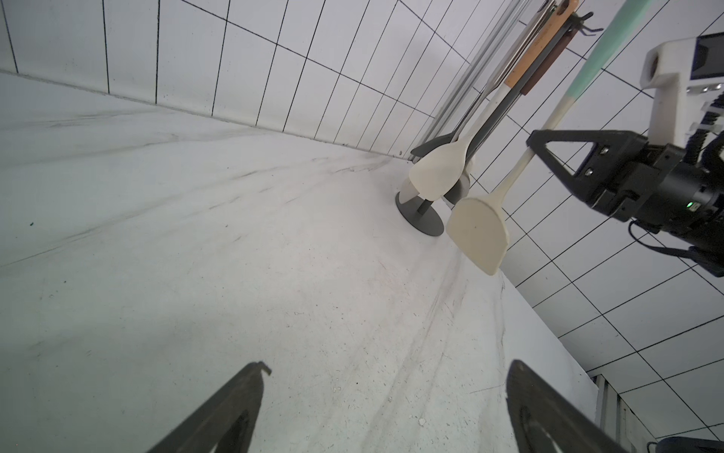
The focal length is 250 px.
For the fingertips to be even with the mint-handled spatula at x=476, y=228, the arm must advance 24.0 centimetres.
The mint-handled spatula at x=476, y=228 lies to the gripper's right.
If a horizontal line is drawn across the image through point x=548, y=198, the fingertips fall below it.
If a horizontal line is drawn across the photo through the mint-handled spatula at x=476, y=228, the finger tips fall below it.
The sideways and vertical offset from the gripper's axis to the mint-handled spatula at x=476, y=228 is 13.6 centimetres to the right and 6.7 centimetres down.
